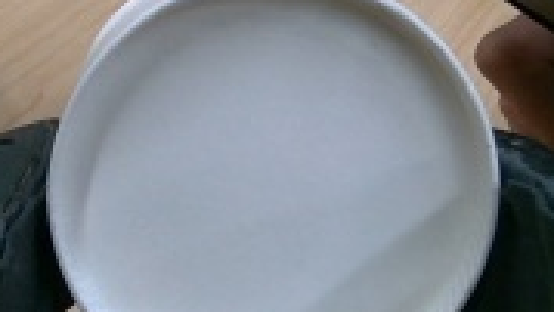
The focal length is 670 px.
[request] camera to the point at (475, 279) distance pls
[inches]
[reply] 3.5 inches.
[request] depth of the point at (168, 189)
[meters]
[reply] 0.088 meters.
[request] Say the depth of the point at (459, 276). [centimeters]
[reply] 9.1 centimeters.
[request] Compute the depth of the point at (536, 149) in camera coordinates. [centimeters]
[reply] 10.1 centimeters.
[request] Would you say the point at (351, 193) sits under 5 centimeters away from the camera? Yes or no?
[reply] No.
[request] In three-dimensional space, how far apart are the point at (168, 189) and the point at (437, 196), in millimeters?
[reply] 35 millimeters.
